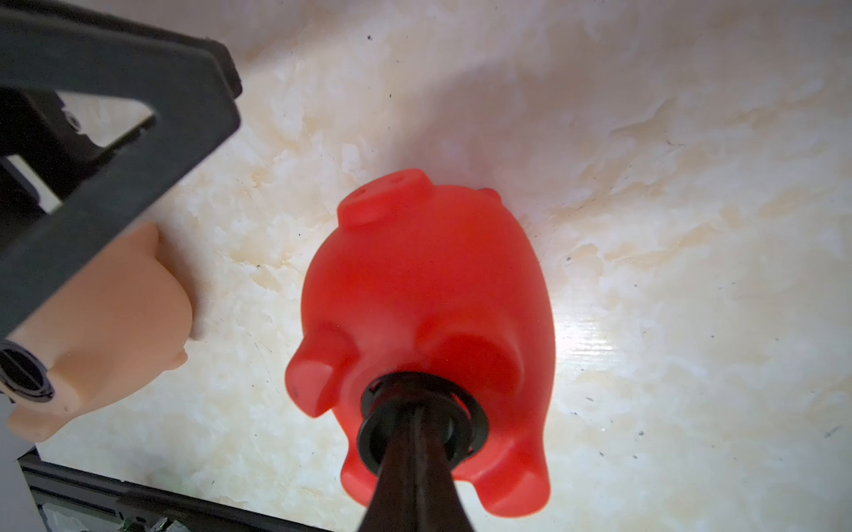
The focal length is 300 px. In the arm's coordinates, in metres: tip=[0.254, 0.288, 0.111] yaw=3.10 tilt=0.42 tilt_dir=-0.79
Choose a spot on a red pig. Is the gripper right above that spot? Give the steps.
Red pig: pixel (429, 286)
Where the gripper would land: (466, 312)
Error right in the image ~ 0.002 m
Error up in the image ~ 0.042 m
Image right, in the arm's axes = (cos(yaw), sin(yaw)) = (cos(3.10), sin(3.10)) = (-0.999, 0.042)
Image up, in the arm's axes = (-sin(yaw), cos(yaw)) = (-0.042, -0.999)
Move = error right * image right + error up * image up = 0.002 * (-0.999, 0.042) + 0.042 * (-0.042, -0.999) = (-0.004, -0.042) m
Target = tip + move = (0.254, 0.288) + (-0.004, -0.042) = (0.250, 0.246) m
Distance to move = sqrt((-0.004)**2 + (-0.042)**2) = 0.042 m
Lined up (within 0.02 m)? 0.042 >= 0.02, so no
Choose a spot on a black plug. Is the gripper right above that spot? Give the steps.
Black plug: pixel (474, 424)
Where the gripper would land: (466, 312)
Error right in the image ~ 0.017 m
Error up in the image ~ 0.003 m
Image right, in the arm's axes = (cos(yaw), sin(yaw)) = (cos(3.10), sin(3.10)) = (-0.999, 0.042)
Image up, in the arm's axes = (-sin(yaw), cos(yaw)) = (-0.042, -0.999)
Move = error right * image right + error up * image up = 0.017 * (-0.999, 0.042) + 0.003 * (-0.042, -0.999) = (-0.017, -0.002) m
Target = tip + move = (0.254, 0.288) + (-0.017, -0.002) = (0.237, 0.286) m
Distance to move = sqrt((-0.017)**2 + (-0.002)**2) = 0.017 m
Lined up (within 0.02 m)? 0.017 < 0.02, so yes
